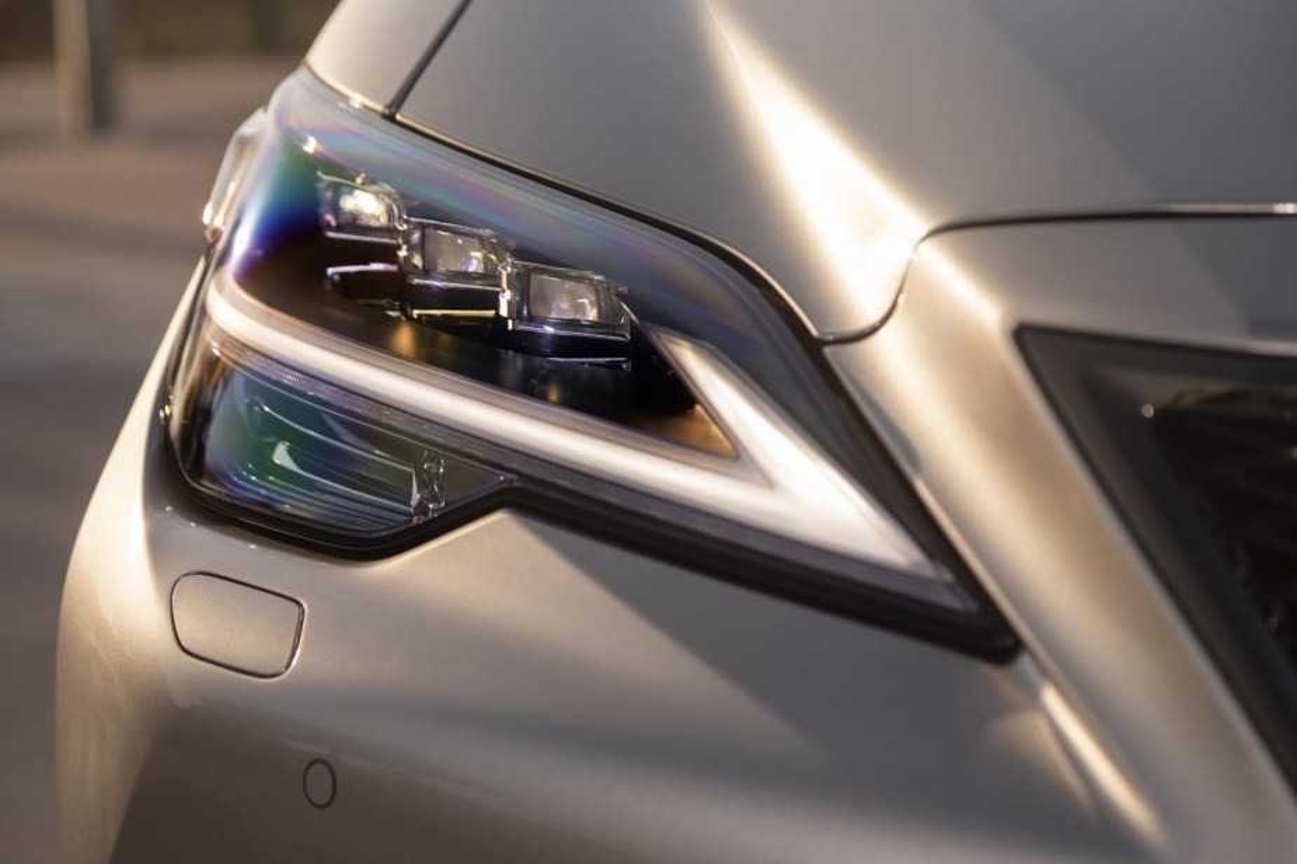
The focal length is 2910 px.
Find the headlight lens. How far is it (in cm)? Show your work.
Location: (511, 370)
Edges: (213, 264), (999, 640)
Size in pixels = √((999 - 213)² + (640 - 264)²) = 871 px
Actual size ≈ 45.0 cm
Depth = focal length · actual size / size in pixels = 2910 · 45.0 / 871 = 150.3 cm
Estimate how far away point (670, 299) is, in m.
1.46
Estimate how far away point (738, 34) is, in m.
1.54
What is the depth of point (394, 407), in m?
1.51
